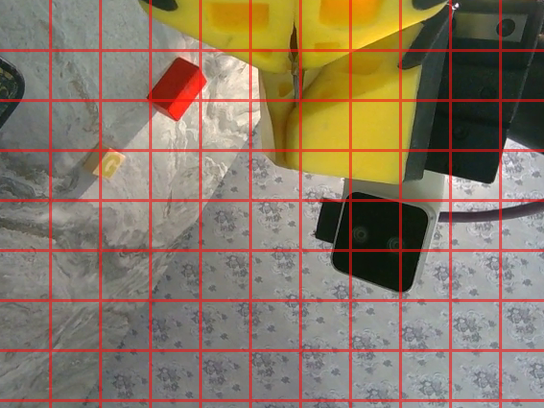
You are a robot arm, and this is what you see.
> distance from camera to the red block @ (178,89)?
~397mm
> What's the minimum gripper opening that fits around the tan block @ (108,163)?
~30mm
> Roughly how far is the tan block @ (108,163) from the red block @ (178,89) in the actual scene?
~105mm
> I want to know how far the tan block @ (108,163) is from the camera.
~377mm
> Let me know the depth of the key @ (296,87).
~99mm
